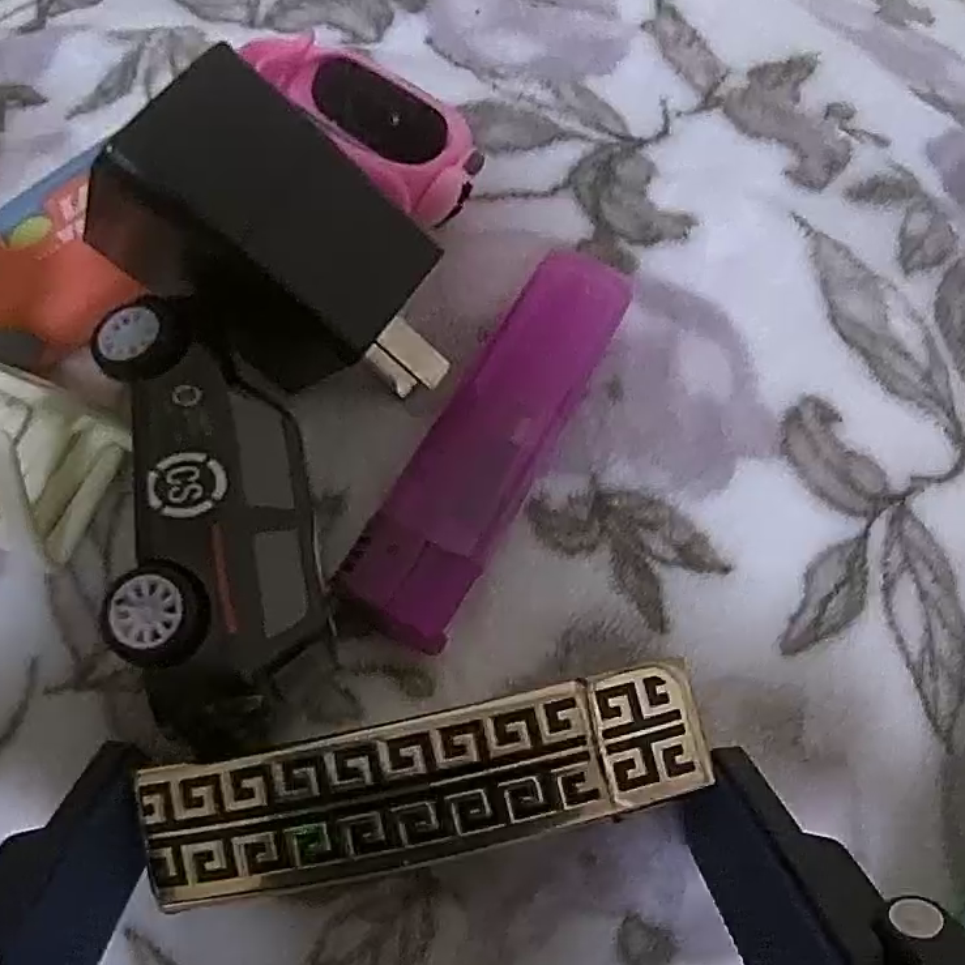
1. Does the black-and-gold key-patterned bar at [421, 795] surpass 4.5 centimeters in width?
no
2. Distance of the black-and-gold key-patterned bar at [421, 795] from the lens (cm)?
10.2 centimeters
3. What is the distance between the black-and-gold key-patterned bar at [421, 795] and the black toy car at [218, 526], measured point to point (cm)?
4.4 centimeters
